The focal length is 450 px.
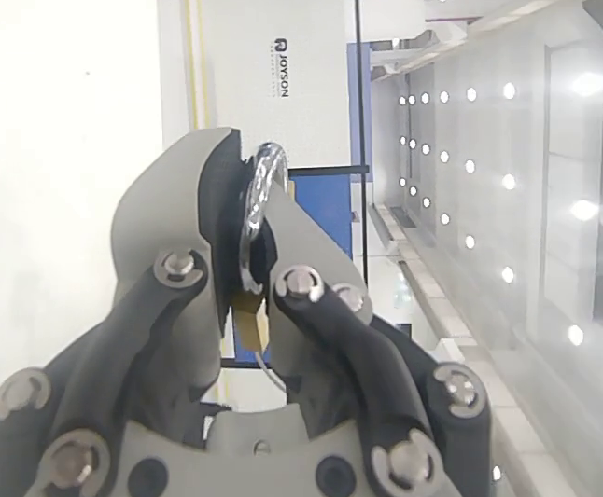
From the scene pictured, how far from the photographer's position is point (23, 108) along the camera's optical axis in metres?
0.313

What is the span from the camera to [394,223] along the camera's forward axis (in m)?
7.153

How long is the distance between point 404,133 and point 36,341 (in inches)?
268.64

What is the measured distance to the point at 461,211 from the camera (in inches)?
265.30

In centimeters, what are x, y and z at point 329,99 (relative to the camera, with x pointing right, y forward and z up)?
(19.5, 296.4, 101.0)

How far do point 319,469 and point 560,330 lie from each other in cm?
585.0

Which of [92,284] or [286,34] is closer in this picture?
[92,284]

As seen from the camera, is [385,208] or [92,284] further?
[385,208]

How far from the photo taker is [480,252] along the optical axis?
638.5 centimetres

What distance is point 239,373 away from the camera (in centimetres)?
366.2

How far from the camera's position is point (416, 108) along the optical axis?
6.569 m

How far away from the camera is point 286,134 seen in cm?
306.6

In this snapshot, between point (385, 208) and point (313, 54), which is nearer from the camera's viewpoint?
point (313, 54)

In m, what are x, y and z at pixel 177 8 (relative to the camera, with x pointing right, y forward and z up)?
(-0.788, 2.615, 1.533)

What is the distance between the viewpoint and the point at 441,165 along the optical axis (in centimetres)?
683.2

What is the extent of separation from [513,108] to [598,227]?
1.767 meters

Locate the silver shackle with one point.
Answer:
[262,190]

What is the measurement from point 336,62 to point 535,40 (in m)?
3.342
